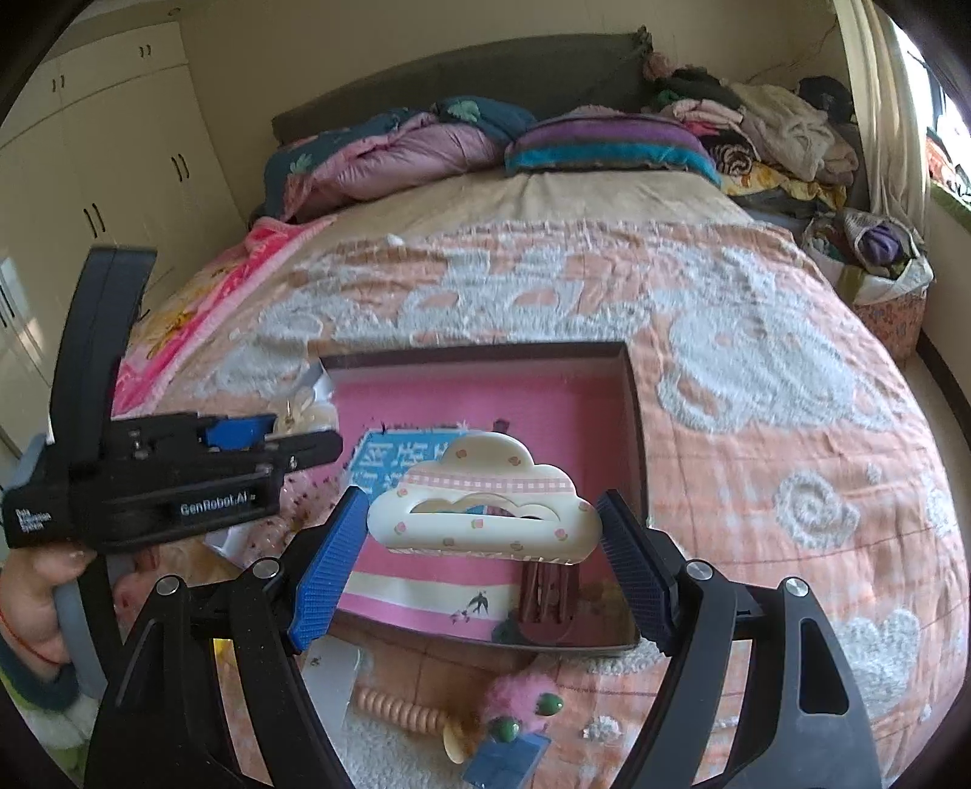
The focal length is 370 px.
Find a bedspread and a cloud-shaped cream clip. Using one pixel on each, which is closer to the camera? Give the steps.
Bedspread: at (794, 456), depth: about 20.5 cm
Cloud-shaped cream clip: at (490, 470), depth: about 11.7 cm
Depths: 11.7 < 20.5
Closer to the camera: cloud-shaped cream clip
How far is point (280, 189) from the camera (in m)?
1.051
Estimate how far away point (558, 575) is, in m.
0.195
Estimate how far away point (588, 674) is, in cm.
15.4
